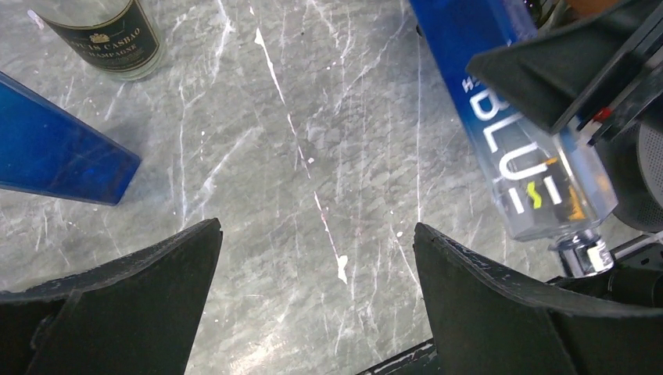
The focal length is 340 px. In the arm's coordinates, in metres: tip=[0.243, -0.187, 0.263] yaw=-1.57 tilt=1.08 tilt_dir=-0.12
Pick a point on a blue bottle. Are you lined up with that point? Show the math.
Blue bottle: at (62, 162)
Going straight down, the gripper lands at: (275, 241)
Gap right in the picture ≈ -0.163 m
Gap up in the picture ≈ 0.050 m
Picture right, in the arm's axes = (cos(yaw), sin(yaw)) = (cos(-1.57), sin(-1.57)) = (0.001, -1.000)
Picture up, in the arm's axes = (-sin(yaw), cos(yaw)) = (1.000, 0.001)
Move = gap right × picture right + gap up × picture up = -0.163 × (0.001, -1.000) + 0.050 × (1.000, 0.001) = (0.050, 0.163) m
Goal = tip + move = (0.243, -0.187) + (0.050, 0.163) = (0.293, -0.024) m
Distance to move = √(0.050² + 0.163²) = 0.170 m
Lined up (within 0.02 m)? 0.170 ≥ 0.02, so no
